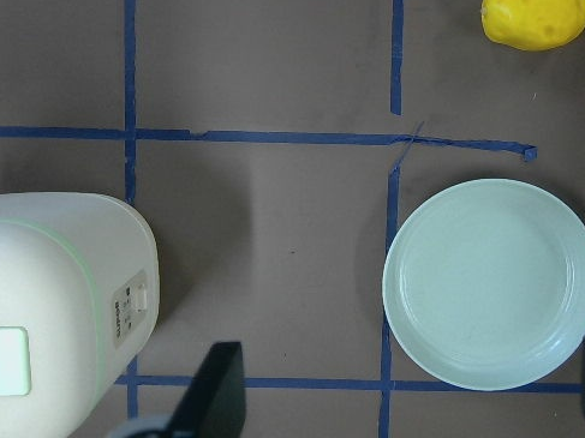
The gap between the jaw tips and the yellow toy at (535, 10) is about 358 mm.
